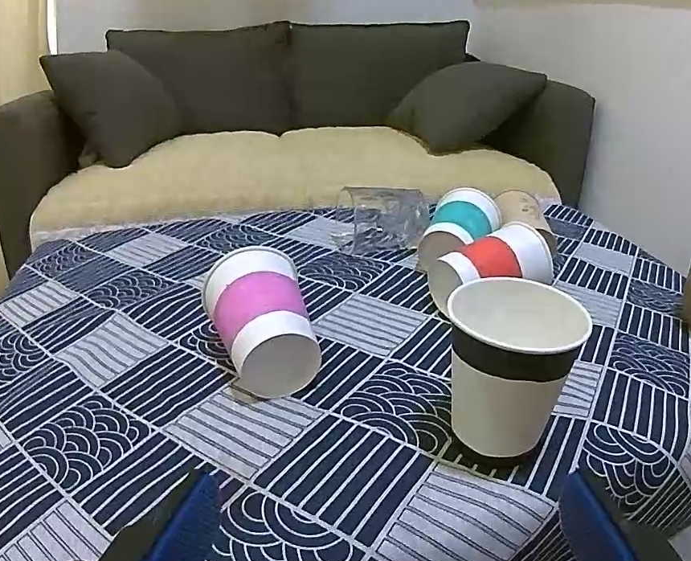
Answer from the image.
Can the camera see the red-banded cup right now? Return a boolean.

true

Where in the image do you see the pink-banded cup, and how far from the camera (in centimetres)?

x=261, y=317, 30.2 cm

Point to the teal-banded cup, then give the depth in centimetres.

x=464, y=212, 47.8 cm

